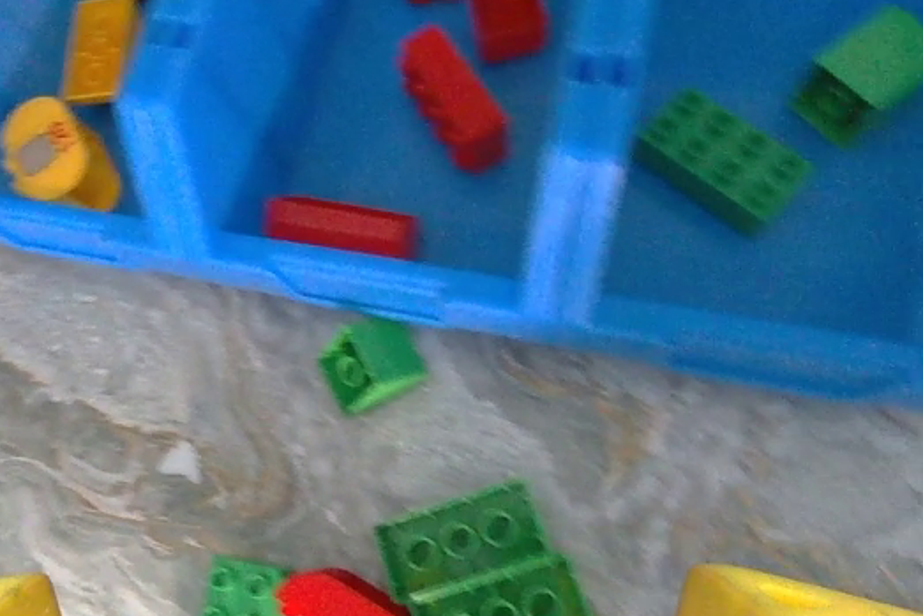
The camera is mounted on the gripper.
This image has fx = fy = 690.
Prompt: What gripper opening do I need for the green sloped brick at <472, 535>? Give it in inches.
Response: 1.1

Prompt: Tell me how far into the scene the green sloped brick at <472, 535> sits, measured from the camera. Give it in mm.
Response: 270

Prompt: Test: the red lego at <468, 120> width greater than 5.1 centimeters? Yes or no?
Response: No

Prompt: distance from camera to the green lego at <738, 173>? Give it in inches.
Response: 11.1

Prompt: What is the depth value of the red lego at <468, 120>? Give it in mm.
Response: 303

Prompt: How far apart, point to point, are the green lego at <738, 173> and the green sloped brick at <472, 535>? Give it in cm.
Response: 18.4

